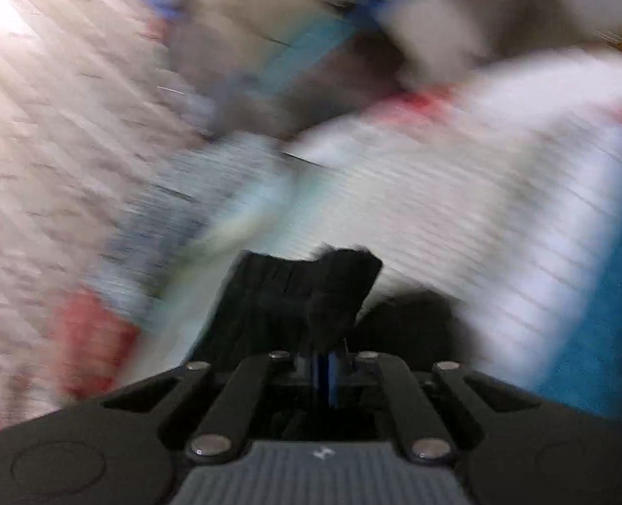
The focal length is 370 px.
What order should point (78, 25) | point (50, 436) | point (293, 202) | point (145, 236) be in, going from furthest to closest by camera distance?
point (78, 25) → point (145, 236) → point (293, 202) → point (50, 436)

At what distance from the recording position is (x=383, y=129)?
1.659 ft

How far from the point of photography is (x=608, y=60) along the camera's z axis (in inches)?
9.30

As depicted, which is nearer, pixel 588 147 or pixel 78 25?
pixel 588 147

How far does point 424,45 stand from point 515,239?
1.145 feet

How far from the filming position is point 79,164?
1.186 metres

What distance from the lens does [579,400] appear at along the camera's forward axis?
11.5cm

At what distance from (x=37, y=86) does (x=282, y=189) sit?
1.236m

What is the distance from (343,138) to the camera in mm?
613

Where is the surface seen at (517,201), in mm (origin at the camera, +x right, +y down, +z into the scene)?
(131, -32, 210)

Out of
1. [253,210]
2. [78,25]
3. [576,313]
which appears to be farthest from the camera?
[78,25]

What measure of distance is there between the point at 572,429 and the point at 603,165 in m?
0.196

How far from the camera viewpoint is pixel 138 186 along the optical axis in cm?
130.1

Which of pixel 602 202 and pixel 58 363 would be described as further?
pixel 58 363

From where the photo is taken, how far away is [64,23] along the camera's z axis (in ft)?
3.496

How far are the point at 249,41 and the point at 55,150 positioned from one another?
38.72 inches

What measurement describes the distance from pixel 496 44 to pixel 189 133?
1225 millimetres

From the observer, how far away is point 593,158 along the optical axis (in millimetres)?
180

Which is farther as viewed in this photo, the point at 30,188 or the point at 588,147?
the point at 30,188

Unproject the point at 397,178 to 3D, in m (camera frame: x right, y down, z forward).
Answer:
(0.084, -0.072, 0.351)

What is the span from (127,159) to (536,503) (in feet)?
4.859

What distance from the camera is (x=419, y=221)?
0.908ft

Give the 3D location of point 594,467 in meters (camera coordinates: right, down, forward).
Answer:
(0.046, 0.035, 0.040)
